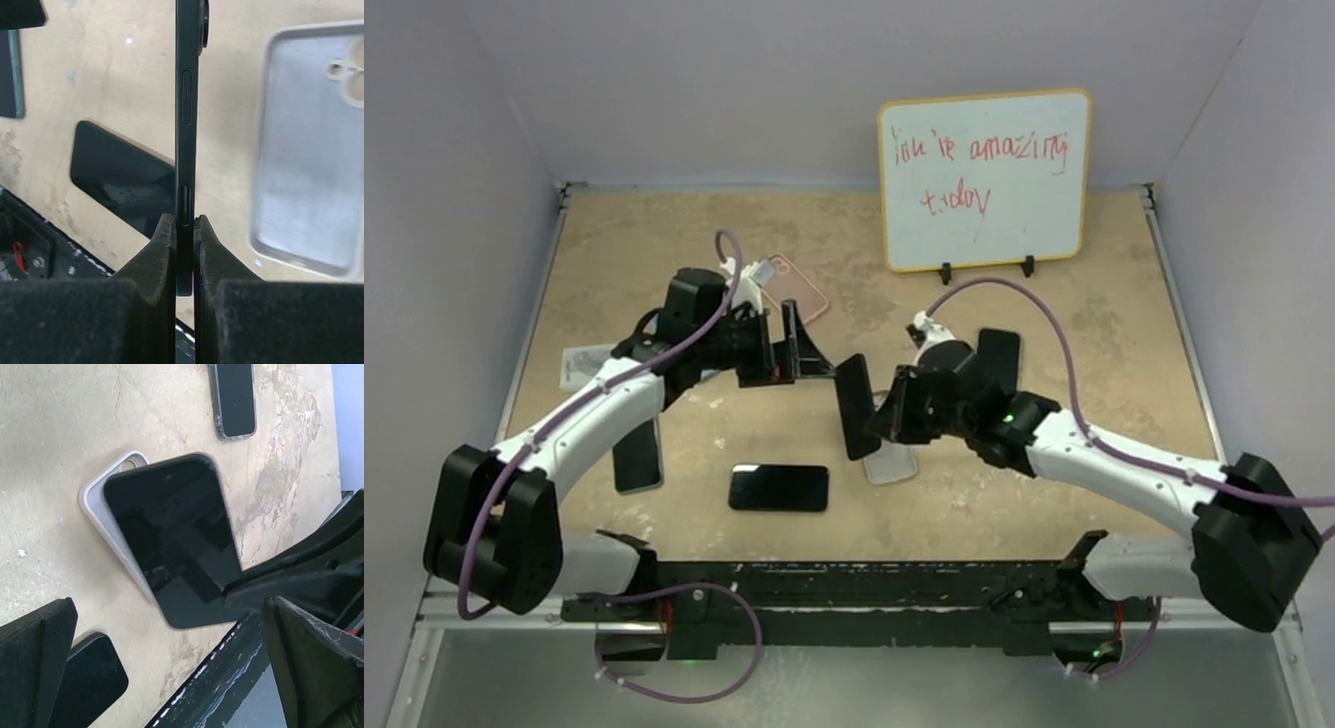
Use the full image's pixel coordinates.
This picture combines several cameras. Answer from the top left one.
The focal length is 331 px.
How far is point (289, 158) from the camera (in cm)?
21.9
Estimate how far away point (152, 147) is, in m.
0.29
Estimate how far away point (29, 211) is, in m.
0.42
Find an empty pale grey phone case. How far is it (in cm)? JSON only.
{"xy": [317, 145], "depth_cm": 20.8}
